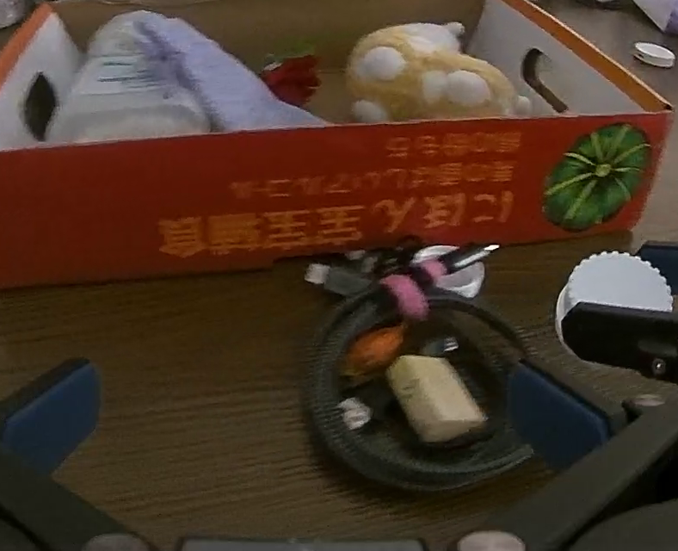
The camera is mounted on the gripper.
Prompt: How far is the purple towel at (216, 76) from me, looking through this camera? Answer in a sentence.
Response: The depth is 285 mm.

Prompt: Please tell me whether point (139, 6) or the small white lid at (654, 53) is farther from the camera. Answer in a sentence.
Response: The small white lid at (654, 53) is the more distant one.

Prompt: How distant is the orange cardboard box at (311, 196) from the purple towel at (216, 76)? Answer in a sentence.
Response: It's about 79 mm.

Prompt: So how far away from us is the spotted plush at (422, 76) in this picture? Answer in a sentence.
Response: The spotted plush at (422, 76) sits about 353 mm away.

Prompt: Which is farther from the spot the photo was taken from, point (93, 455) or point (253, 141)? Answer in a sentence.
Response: The more distant is point (253, 141).

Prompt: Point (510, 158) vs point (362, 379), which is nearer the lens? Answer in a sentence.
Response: I'd say point (362, 379).

